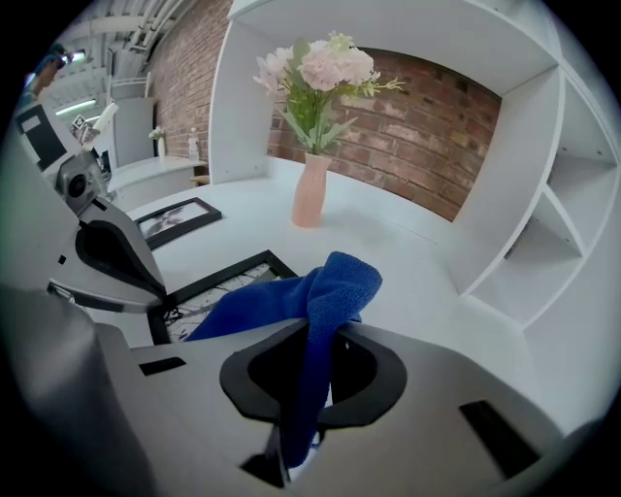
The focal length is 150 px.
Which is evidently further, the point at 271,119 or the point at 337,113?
the point at 271,119

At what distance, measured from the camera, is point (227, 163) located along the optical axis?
0.387 m

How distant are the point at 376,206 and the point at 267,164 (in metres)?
0.445

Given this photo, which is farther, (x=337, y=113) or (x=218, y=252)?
(x=337, y=113)

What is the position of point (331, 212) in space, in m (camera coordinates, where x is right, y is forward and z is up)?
(0.037, 0.375, 0.091)

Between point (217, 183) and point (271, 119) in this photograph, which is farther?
point (271, 119)

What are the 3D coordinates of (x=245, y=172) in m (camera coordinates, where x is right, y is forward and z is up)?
(-0.260, 0.464, 0.269)

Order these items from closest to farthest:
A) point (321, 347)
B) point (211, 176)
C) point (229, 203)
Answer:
1. point (321, 347)
2. point (229, 203)
3. point (211, 176)

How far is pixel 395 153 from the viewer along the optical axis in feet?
1.283

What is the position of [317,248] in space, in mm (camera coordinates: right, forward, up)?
(1, 240, -2)

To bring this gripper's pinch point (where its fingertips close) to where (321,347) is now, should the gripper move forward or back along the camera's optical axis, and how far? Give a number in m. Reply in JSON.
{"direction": "back", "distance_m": 0.022}

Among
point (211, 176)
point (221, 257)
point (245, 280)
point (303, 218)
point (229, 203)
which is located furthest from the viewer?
point (211, 176)

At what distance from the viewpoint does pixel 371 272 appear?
0.115 m

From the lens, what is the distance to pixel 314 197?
9.79 inches

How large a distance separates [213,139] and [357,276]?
0.496 metres

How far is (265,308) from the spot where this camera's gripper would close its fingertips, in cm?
4.2

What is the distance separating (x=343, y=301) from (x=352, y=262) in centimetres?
3.3

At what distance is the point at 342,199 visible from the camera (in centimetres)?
46.9

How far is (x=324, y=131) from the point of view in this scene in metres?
0.179

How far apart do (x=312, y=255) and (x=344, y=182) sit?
0.325 metres

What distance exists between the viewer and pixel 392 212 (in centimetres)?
41.4

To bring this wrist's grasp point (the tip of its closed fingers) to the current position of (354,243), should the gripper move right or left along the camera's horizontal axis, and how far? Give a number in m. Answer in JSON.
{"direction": "right", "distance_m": 0.079}

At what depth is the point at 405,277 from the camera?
22.7cm

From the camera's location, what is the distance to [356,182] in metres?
0.426

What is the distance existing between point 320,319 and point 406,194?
50.8 centimetres

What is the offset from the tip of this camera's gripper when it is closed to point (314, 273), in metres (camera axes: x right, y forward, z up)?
(0.005, 0.018, 0.030)

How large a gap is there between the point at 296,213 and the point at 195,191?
1.025 ft
